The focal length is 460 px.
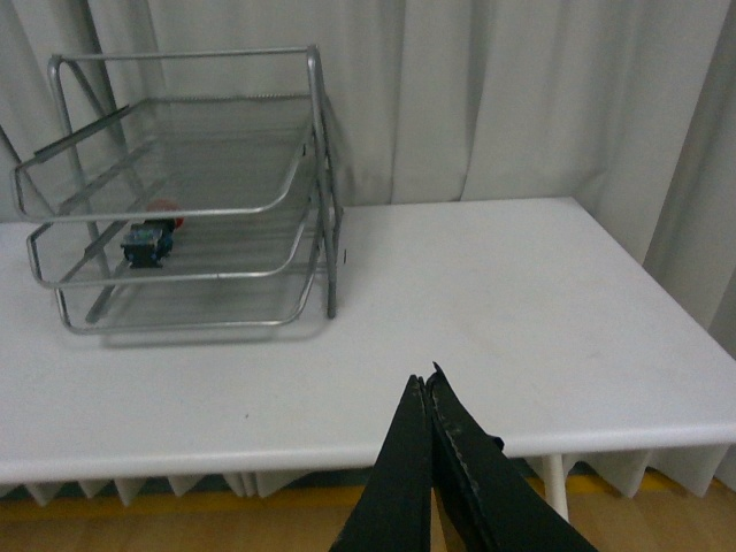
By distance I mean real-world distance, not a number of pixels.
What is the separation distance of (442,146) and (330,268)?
0.30 meters

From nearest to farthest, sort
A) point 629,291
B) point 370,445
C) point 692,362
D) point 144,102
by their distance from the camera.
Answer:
point 370,445 → point 692,362 → point 629,291 → point 144,102

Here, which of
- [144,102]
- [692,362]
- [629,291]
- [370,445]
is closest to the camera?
[370,445]

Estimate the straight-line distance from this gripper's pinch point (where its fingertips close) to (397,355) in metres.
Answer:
0.37

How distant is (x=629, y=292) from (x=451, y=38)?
39.6cm

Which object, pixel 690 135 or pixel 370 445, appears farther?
pixel 690 135

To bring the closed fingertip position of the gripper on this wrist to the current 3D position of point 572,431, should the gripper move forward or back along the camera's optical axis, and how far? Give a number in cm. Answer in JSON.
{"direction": "forward", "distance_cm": 28.5}

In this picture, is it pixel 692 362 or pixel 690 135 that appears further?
pixel 690 135

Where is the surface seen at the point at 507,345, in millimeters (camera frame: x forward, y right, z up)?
(475, 144, -66)

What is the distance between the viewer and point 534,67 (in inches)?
24.78

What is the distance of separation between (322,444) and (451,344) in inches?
6.83

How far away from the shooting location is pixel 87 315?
1.727 ft

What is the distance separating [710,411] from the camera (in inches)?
15.63

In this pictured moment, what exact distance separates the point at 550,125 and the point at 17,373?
737 millimetres

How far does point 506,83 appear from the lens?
2.084 feet

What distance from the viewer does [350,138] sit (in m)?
0.68

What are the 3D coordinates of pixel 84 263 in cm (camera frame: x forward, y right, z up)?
(48.2, -30.1, 1.9)

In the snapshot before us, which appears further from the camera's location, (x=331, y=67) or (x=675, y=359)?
(x=331, y=67)

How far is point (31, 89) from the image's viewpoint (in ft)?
2.04

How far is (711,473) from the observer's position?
34.99 inches

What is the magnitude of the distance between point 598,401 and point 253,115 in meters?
0.56

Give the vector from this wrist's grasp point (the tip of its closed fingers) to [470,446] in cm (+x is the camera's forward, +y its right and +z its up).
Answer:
(-2.5, 0.9, -0.5)

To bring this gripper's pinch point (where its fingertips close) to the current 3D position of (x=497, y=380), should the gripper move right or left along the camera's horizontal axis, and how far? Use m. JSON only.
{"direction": "right", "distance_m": 0.115}

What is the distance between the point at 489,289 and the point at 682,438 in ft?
0.81

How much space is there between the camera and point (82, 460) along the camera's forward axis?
0.38 metres

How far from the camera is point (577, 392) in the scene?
1.374 ft

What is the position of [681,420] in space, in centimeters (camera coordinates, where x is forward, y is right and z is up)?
(39.0, 26.9, -11.9)
